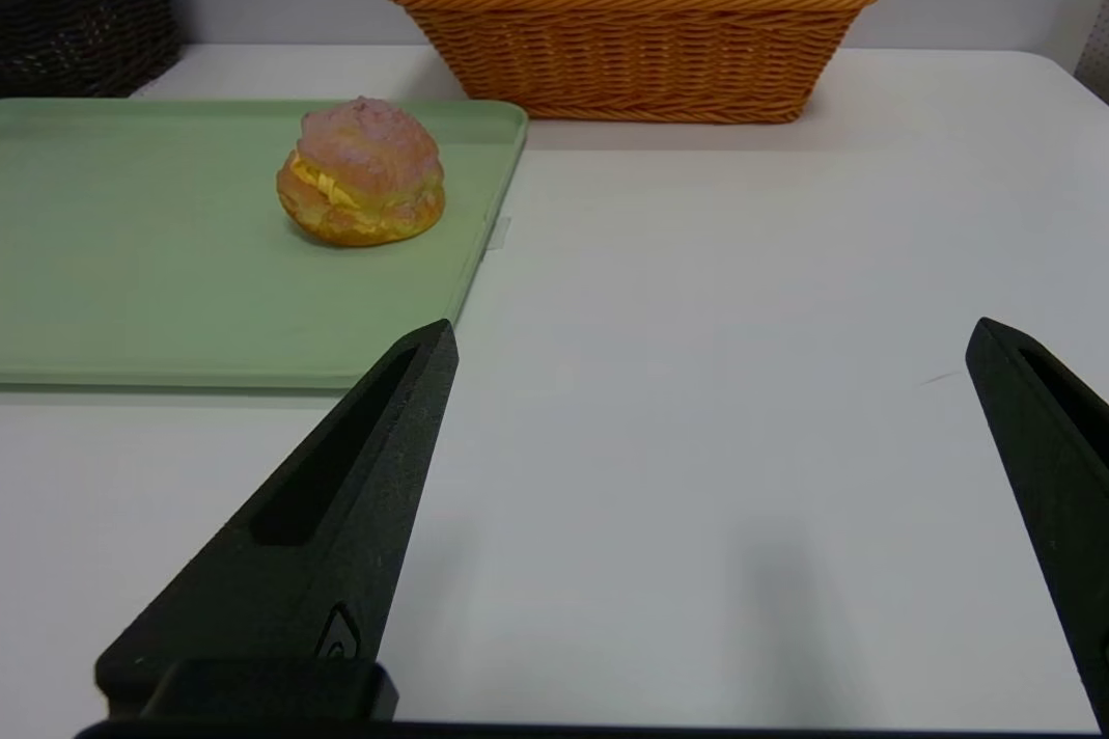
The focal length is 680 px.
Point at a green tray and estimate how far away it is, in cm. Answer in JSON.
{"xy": [160, 285], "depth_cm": 31.4}
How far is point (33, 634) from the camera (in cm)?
19.1
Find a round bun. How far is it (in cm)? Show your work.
Pixel: (362, 171)
Opposite edges: (278, 191), (438, 155)
Span in pixels = sqrt((438 - 278)**2 + (191 - 155)**2) = 164 px
True span ~ 7.8 cm
Depth = focal length * true span / span in pixels = 680 * 7.8 / 164 = 32.3 cm
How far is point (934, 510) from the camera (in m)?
0.224
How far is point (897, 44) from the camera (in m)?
0.572
